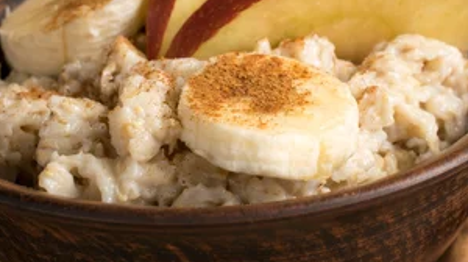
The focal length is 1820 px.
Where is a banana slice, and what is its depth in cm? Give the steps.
Pixel: (269, 117)
Edges: (180, 102), (358, 131)
Apparent size = sqrt((358 - 180)**2 + (131 - 102)**2) = 180 px
Actual size ~ 3.2 cm
Depth = focal length * actual size / apparent size = 1820 * 3.2 / 180 = 32.4 cm
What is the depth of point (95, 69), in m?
0.37
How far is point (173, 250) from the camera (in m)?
0.32
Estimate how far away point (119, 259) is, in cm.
32.4
